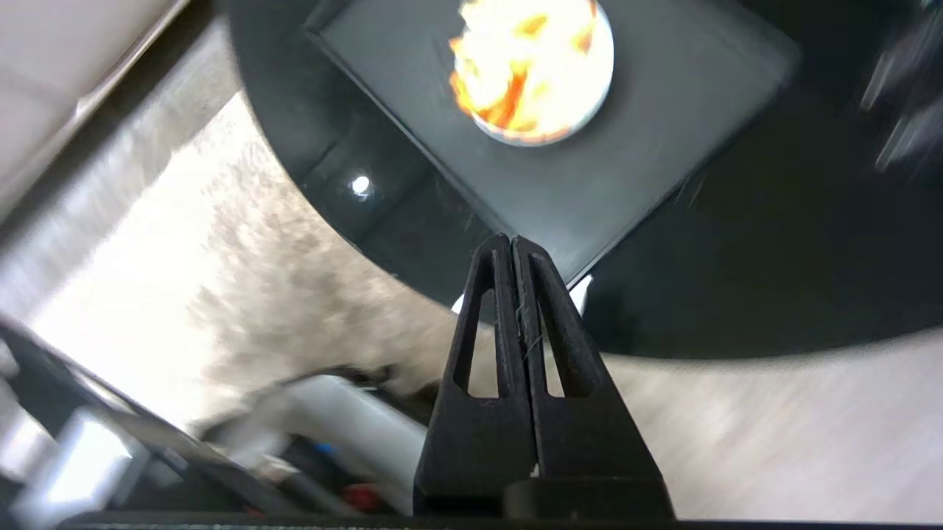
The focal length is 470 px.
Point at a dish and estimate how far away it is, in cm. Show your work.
Pixel: (535, 70)
Edges: (454, 71), (611, 71)
Apparent size = 611 - 454 = 157 px
Physical size ≈ 12.1 cm
Depth = focal length * physical size / apparent size = 470 * 12.1 / 157 = 36.2 cm
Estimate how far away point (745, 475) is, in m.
0.716
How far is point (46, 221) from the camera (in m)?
1.159
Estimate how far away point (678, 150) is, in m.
0.375
